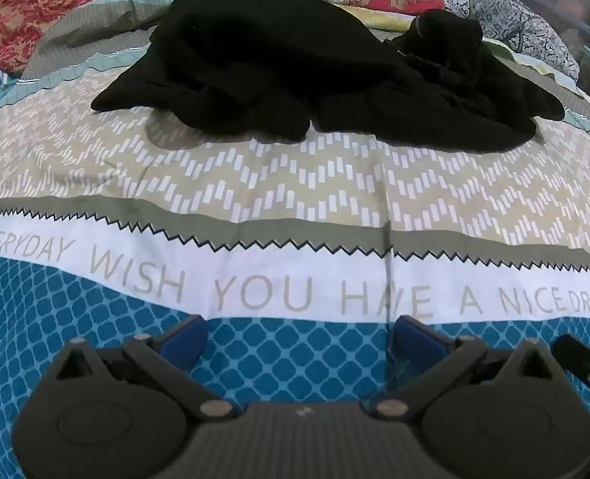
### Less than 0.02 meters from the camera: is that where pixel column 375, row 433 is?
nope

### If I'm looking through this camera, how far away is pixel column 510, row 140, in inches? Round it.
I'd estimate 9 inches.

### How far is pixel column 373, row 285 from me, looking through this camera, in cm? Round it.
Pixel column 373, row 285 sits about 16 centimeters away.

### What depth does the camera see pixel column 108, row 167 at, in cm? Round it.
About 19 centimeters from the camera.

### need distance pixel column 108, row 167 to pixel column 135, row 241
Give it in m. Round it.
Roughly 0.08 meters in a straight line.

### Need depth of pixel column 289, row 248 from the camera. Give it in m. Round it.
Estimated at 0.17 meters.

